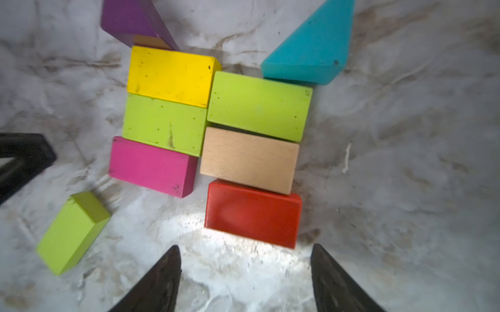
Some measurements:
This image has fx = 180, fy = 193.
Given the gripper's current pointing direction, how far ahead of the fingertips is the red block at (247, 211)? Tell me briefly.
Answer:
Roughly 0.014 m.
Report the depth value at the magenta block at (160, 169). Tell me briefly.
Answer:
Maybe 0.119 m.
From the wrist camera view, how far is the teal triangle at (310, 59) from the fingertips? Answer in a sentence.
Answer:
I estimate 0.099 m.
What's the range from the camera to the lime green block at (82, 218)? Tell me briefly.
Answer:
Estimated at 0.133 m.
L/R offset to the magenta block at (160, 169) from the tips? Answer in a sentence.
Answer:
It comes to 0.059 m to the left.
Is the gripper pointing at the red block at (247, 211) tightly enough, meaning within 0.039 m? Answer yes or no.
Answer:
Yes.
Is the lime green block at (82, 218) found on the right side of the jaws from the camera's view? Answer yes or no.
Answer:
No.
